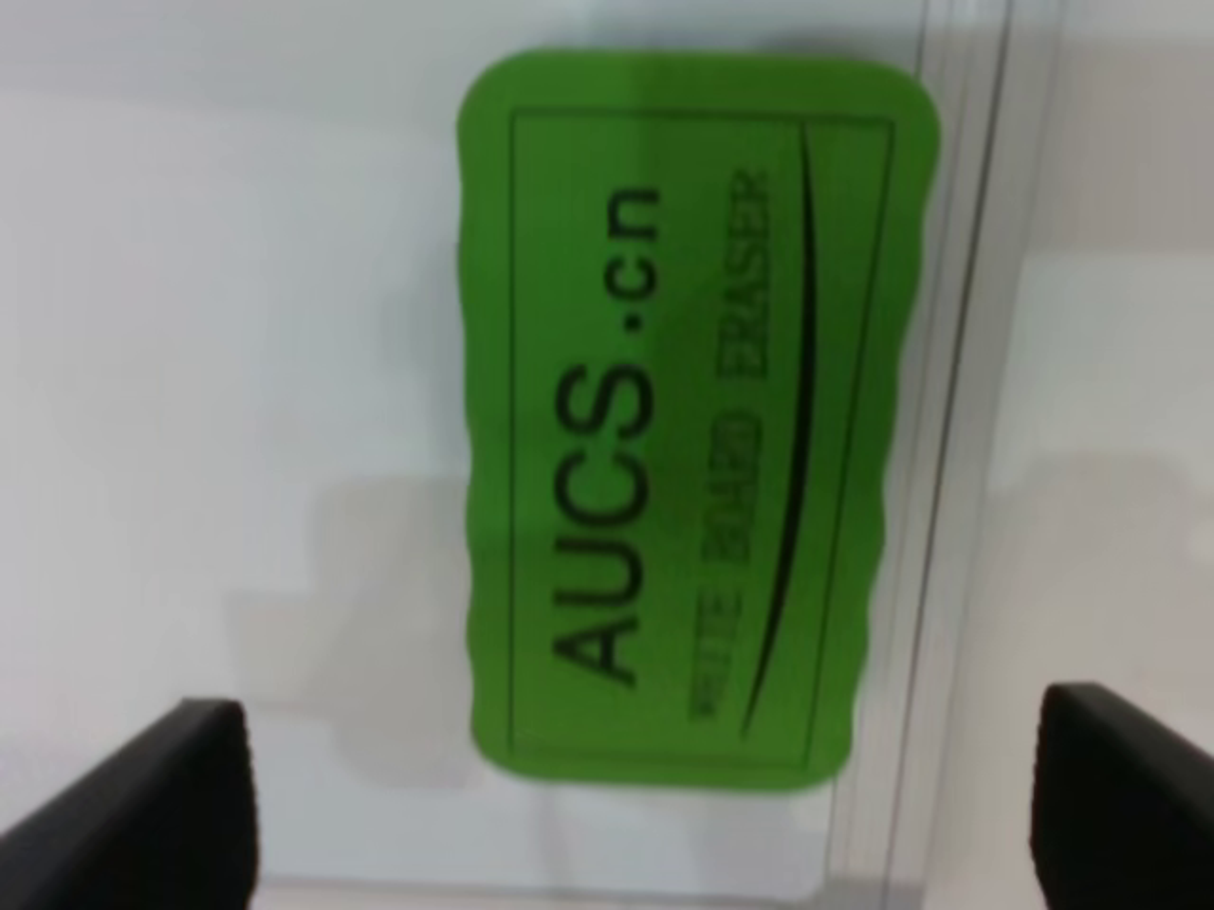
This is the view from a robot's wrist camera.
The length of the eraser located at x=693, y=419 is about 12 cm.
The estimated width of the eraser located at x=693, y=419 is 6 cm.
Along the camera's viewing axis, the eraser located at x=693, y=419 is 17 cm out.
